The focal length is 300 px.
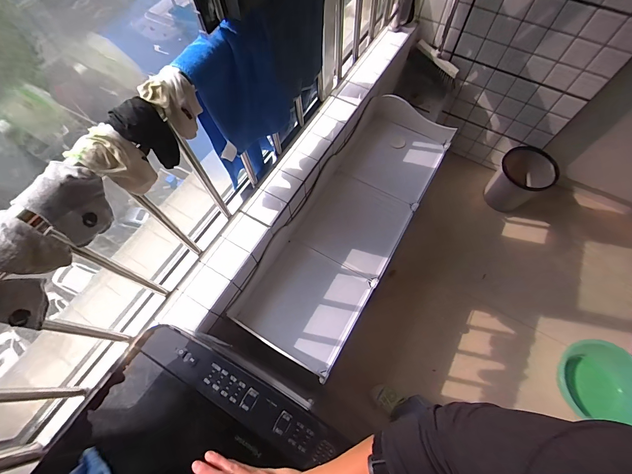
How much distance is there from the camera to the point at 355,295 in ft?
3.376

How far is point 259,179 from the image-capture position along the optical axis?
883 millimetres

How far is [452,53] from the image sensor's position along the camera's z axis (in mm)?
1262

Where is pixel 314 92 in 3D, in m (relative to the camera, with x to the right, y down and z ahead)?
(-0.005, -0.471, 0.969)

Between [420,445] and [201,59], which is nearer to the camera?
[420,445]

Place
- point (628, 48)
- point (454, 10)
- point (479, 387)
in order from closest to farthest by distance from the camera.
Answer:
point (628, 48), point (454, 10), point (479, 387)

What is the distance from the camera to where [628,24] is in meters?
0.864

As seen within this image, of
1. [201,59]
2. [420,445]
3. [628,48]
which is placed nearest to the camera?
[420,445]

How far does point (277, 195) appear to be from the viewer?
99.9cm

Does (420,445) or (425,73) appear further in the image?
(425,73)

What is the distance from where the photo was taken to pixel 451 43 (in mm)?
1233

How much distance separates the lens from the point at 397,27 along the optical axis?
1237 mm

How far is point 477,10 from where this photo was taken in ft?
3.579

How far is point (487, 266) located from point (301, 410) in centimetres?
136.8

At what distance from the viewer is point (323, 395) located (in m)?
1.108

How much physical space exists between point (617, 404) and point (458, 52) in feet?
4.855

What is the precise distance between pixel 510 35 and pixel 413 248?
0.997 meters

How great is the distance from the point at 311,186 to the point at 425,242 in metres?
0.858

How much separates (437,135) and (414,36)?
1.445 ft

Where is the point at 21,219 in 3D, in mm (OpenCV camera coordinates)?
(-381, -23, 386)

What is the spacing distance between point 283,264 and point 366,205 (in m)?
0.407

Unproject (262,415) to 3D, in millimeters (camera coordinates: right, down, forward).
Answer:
(-89, 296, 494)
